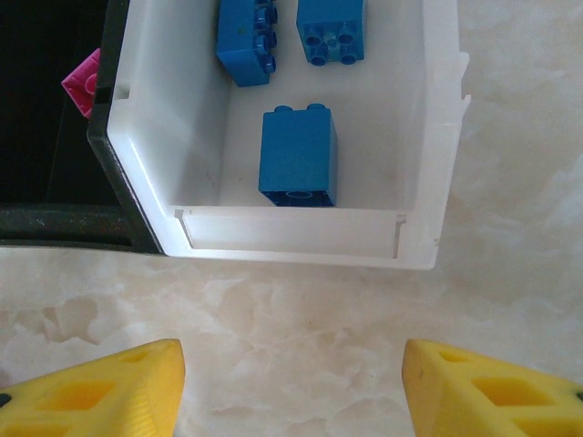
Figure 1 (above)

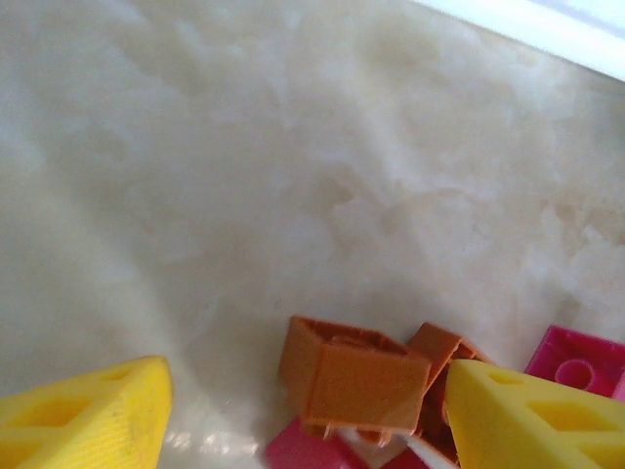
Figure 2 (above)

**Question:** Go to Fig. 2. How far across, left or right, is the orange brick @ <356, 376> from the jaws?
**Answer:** right 1.2 centimetres

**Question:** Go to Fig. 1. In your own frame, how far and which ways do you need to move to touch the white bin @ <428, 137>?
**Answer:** right 4.2 centimetres / up 4.8 centimetres / forward 4.3 centimetres

